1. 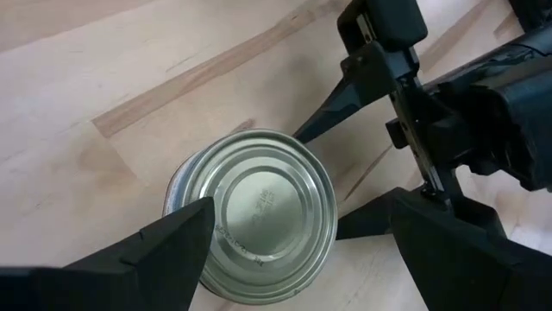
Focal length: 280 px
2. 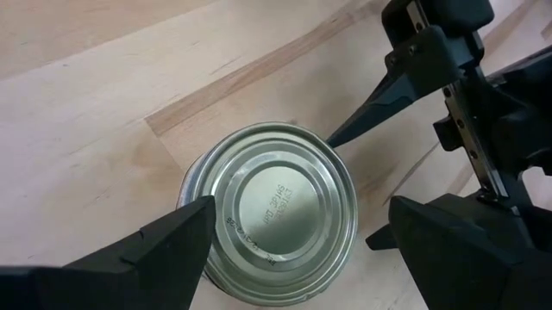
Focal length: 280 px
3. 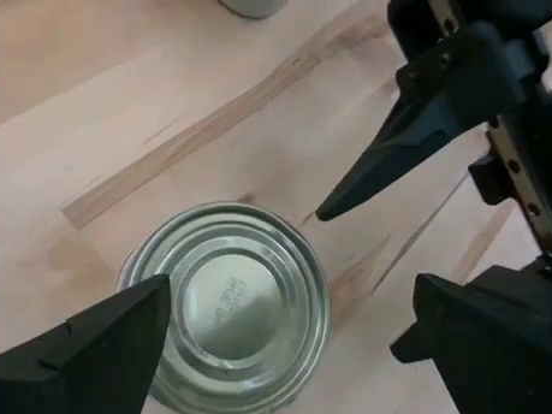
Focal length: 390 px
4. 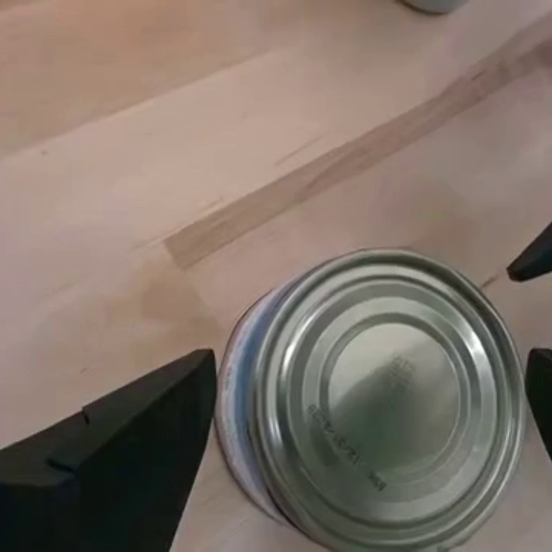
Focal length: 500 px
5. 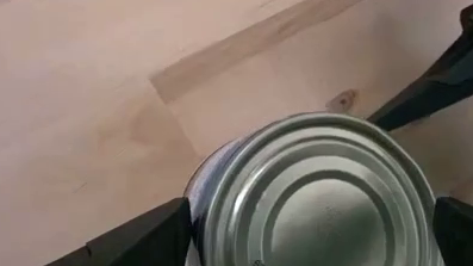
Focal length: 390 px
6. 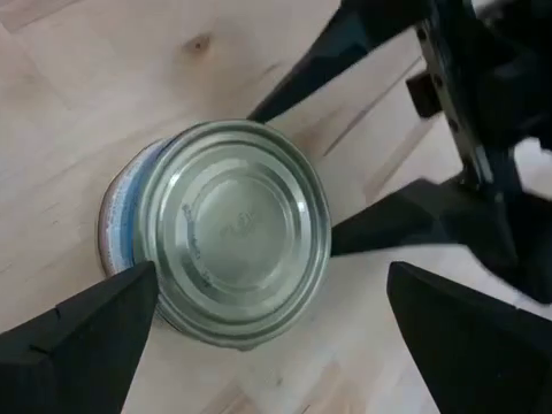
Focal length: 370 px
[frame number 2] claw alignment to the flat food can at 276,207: Left by 0.011 meters, down by 0.007 meters
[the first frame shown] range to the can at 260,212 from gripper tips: 0.023 meters
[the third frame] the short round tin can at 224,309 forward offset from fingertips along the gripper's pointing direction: 0.025 meters
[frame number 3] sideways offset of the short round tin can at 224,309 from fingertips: Left by 0.023 meters
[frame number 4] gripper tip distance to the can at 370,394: 0.017 meters
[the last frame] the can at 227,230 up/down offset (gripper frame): Up by 0.007 meters
